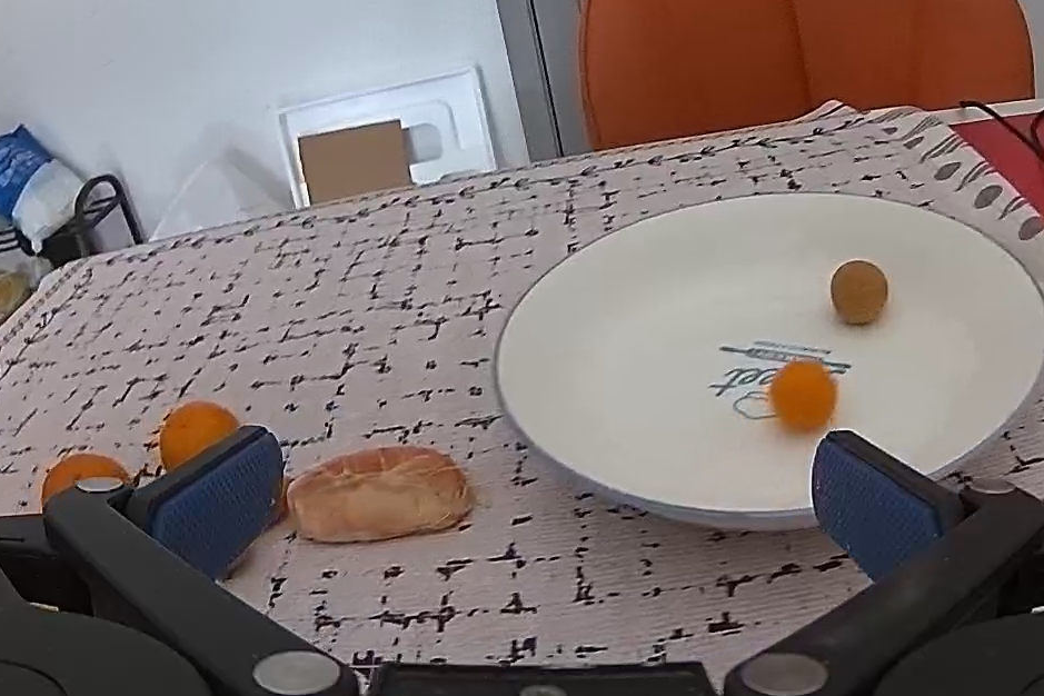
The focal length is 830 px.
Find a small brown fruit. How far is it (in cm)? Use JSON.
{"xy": [858, 291], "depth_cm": 32.5}
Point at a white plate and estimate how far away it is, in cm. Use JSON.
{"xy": [630, 302], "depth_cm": 36.0}
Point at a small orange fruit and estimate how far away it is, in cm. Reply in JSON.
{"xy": [803, 394], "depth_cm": 28.0}
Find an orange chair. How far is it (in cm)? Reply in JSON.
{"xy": [797, 2], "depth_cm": 81.3}
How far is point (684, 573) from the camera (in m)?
0.24
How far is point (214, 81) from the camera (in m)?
1.79
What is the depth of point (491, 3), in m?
1.72
